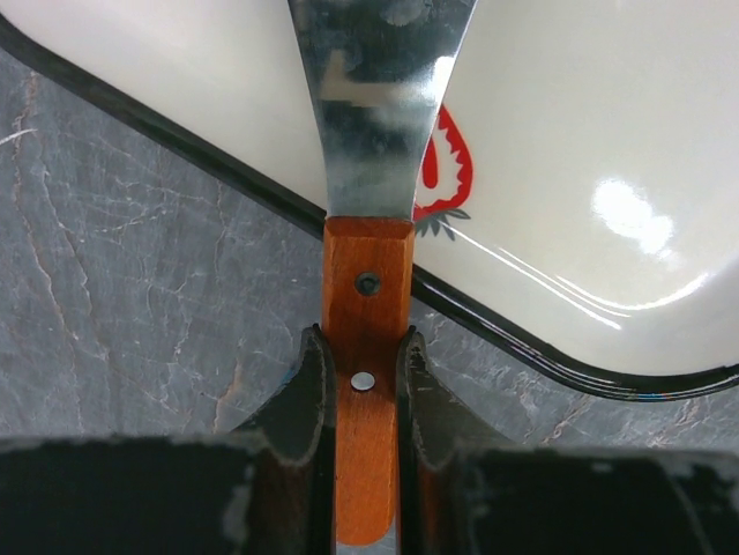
- Depth estimate for pixel (27, 261), please. Use centimetres. Tell me briefly.
- About 22.3 cm.
- What is the depth value of pixel (248, 73)? Use centimetres. Tell me briefly.
- Somewhere near 14.4 cm.
- Is it pixel (137, 433) or pixel (176, 160) that's closer to the camera? Tell me briefly.
- It's pixel (176, 160).
- Given 20 cm, is pixel (487, 191) nearer the camera than that? Answer yes or no.
- yes
- Let me know the depth of pixel (187, 168). Use centimetres. Tell me briefly.
- It's about 17.2 cm away.
- Please report the distance between the lens and pixel (434, 69). Use centimetres. Tell me briefly.
- About 10.5 cm.
